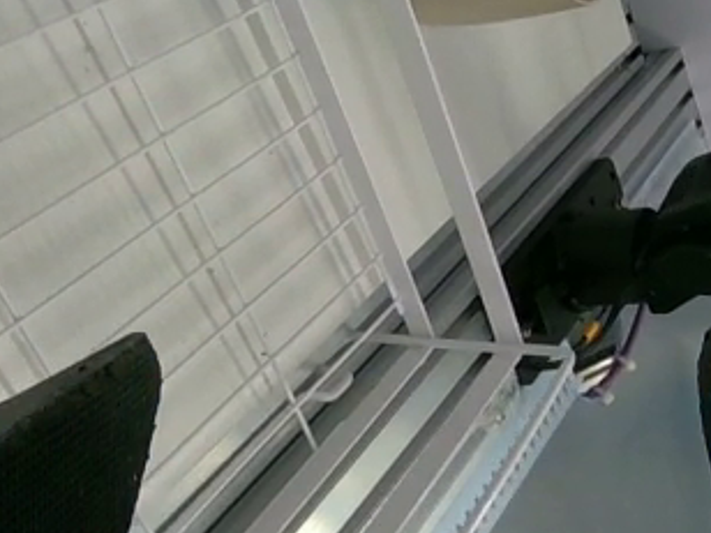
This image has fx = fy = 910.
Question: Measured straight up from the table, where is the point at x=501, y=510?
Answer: 0 millimeters

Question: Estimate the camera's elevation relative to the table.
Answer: 313 millimeters

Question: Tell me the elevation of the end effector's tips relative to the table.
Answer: 219 millimeters

